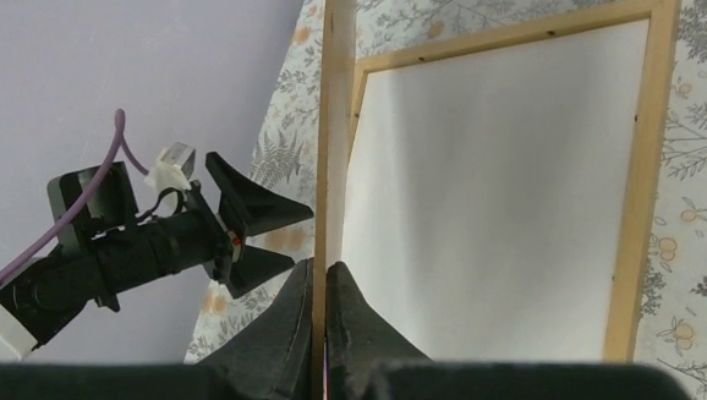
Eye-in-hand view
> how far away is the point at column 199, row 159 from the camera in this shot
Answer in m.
I'd say 0.788 m.
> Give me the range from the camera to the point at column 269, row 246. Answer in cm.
69.2 cm, roughly.
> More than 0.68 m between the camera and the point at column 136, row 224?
nope
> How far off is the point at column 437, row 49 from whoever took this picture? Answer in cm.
Maybe 57.8 cm.
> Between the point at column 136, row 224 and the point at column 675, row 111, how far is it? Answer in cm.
Estimated: 45.7 cm.
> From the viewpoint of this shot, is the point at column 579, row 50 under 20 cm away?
nope
